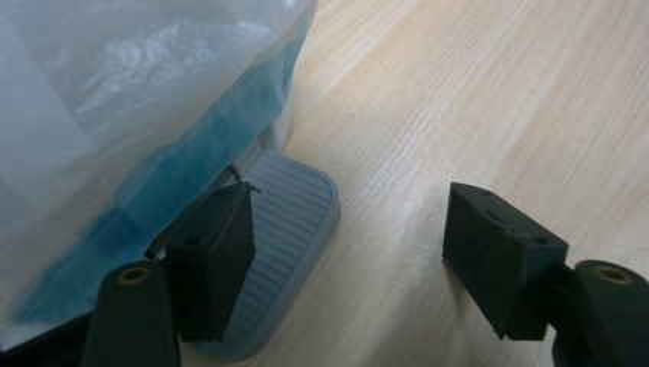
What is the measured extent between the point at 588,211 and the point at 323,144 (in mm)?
99

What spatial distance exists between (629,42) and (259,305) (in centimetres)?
19.5

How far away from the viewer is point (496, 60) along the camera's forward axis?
0.512ft

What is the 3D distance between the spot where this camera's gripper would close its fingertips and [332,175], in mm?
24

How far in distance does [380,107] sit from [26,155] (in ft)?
0.425

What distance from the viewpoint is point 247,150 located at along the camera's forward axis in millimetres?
123

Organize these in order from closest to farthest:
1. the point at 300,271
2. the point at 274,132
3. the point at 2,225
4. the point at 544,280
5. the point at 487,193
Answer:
the point at 2,225 < the point at 544,280 < the point at 487,193 < the point at 300,271 < the point at 274,132

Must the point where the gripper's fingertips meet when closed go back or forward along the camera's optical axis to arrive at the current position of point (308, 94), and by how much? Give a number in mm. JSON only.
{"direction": "forward", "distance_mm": 48}

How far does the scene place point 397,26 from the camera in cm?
18.0

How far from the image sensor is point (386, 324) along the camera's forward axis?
0.102 meters

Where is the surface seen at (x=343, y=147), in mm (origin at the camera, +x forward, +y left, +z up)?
(141, -8, 15)

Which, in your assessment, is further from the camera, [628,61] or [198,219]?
[628,61]

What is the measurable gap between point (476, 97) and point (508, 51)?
36mm

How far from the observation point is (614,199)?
11.3 cm

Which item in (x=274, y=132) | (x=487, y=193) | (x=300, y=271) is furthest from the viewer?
(x=274, y=132)

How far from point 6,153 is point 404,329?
100mm

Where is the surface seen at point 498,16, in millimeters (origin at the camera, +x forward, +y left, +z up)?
(174, -91, 89)

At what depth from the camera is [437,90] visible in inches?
5.94

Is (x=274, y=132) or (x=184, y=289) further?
(x=274, y=132)

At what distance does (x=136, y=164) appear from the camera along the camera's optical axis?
7.6cm

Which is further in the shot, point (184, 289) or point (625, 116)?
point (625, 116)

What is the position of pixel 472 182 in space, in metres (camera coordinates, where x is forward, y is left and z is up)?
(0.124, -0.055, 0.000)

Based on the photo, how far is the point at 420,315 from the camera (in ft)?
0.335

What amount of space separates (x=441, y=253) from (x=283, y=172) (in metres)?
0.063

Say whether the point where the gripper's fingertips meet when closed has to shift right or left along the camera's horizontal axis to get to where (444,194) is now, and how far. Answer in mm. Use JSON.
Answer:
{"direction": "right", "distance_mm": 35}

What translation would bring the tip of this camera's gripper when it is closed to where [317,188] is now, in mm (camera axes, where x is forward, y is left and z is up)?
(8, 12, 6)

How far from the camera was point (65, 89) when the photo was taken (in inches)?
1.61
